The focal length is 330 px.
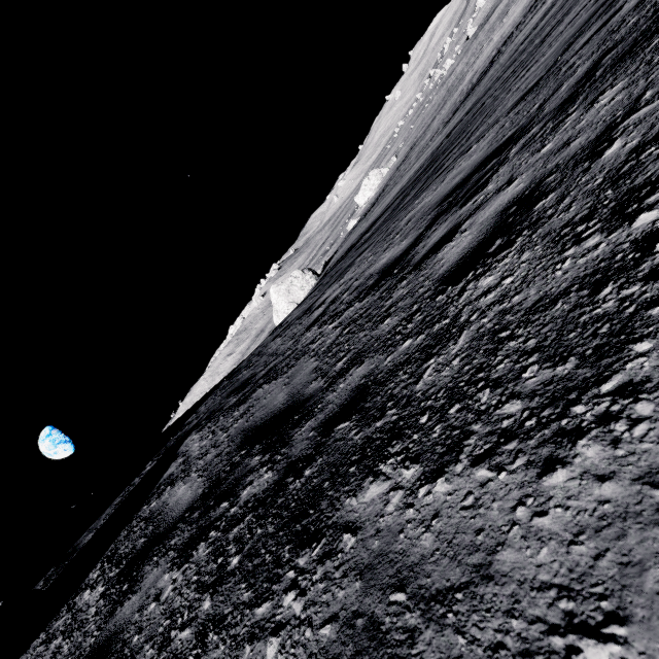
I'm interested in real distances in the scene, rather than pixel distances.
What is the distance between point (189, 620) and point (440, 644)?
149cm

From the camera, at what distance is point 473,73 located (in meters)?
31.2

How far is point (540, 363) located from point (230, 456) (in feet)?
10.9

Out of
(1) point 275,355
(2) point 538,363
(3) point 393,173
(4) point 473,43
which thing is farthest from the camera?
(4) point 473,43

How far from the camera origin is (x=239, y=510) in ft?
7.32

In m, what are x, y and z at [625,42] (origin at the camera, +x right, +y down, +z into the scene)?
(2.62, -2.54, 2.92)

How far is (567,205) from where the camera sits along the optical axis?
173 cm

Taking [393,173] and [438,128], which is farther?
[393,173]

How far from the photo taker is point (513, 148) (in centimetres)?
356

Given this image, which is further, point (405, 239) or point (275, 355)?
point (275, 355)

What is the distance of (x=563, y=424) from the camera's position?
874 millimetres

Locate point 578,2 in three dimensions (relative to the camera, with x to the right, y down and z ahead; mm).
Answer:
(6291, -8271, 8336)

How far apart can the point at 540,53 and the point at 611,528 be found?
10983mm

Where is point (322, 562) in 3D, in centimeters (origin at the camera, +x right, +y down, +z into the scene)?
(-2, 84, 119)

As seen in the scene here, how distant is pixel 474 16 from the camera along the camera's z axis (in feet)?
233

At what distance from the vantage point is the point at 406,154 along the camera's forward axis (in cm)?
4100

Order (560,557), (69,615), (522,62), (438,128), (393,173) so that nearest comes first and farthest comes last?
(560,557)
(69,615)
(522,62)
(438,128)
(393,173)

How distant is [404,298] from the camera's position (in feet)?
9.71

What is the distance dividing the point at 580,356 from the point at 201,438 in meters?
5.72

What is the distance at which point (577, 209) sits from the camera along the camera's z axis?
1624 mm

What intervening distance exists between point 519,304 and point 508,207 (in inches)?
52.2

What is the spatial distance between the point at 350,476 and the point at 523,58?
14.0 m

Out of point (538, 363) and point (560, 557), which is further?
point (538, 363)
